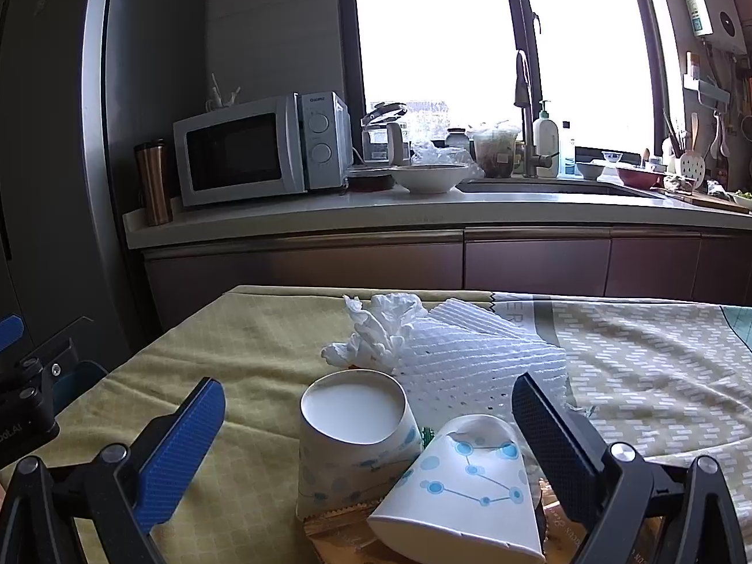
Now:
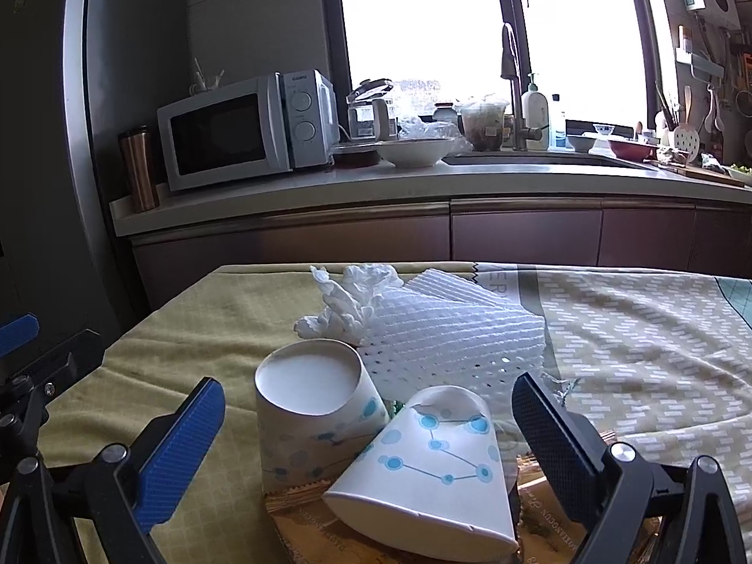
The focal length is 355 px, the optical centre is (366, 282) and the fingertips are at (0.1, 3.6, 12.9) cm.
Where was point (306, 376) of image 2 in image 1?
[352, 406]
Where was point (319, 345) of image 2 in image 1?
[362, 375]
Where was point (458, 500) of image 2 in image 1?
[494, 520]
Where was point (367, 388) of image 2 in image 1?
[409, 418]
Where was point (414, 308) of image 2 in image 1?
[444, 339]
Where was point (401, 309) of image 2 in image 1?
[431, 340]
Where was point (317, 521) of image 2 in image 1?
[355, 543]
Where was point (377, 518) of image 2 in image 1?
[419, 539]
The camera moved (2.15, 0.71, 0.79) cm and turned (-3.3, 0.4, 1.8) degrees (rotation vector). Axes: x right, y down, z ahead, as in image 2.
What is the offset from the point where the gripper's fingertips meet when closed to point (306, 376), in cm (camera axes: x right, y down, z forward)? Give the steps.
Match in image 1: (352, 406)
Lens distortion: small
Corrected for the turn = (352, 406) rotated by (3.3, -0.4, -1.8) degrees = (353, 384)
Shift in x = 353 - 306 = 47 px
Pixels from centre = 353 - 366 = -13 px
Depth = (focal length × move right - pixels from centre × move ahead) / shift = (355 × 2.15 - (-13) × 0.79) / 47 = (763.25 - (-10.27)) / 47 = 773.52 / 47 = 16.5 cm
Right of the camera ≈ -2.9 cm
Down from the camera ≈ 4.5 cm
Offset = (right, down, depth) - fingertips = (-2.9, 4.5, 16.5) - (0.1, 3.6, 12.9) = (-3.0, 0.9, 3.6) cm
Would the fingertips close on that exact spot? no
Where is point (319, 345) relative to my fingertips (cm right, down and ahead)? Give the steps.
Match in image 1: (362, 375)
Lens distortion: small
Corrected for the turn = (362, 375) rotated by (3.3, -0.4, -1.8) degrees = (362, 354)
Shift in x = 362 - 319 = 43 px
Pixels from centre = 362 - 366 = -4 px
Depth = (focal length × move right - pixels from centre × move ahead) / shift = (355 × 2.15 - (-4) × 0.79) / 43 = (763.25 - (-3.16)) / 43 = 766.41 / 43 = 17.8 cm
Right of the camera = (x - centre x) × depth / focal length = (319 - 366) × 17.8 / 355 = -2.4 cm
Down from the camera = (y - centre y) × depth / focal length = (345 - 282) × 17.8 / 355 = 3.2 cm
Offset = (right, down, depth) - fingertips = (-2.4, 3.2, 17.8) - (0.1, 3.6, 12.9) = (-2.5, -0.4, 4.9) cm
Would the fingertips close on that exact spot? no
